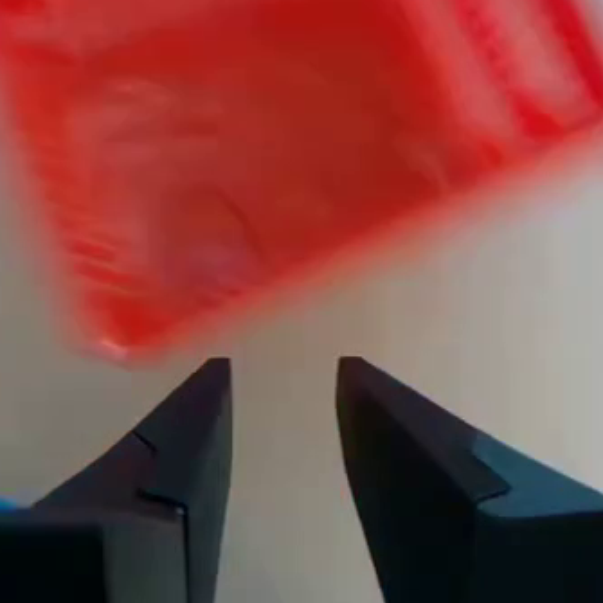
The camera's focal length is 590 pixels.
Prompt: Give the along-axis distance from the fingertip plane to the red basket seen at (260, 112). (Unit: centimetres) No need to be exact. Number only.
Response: 12

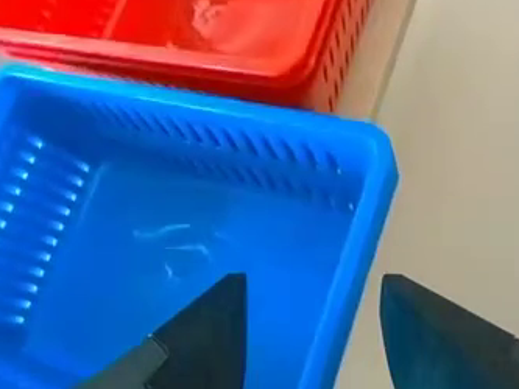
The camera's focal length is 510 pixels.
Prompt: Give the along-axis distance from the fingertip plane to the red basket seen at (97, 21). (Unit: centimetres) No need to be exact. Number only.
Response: 18

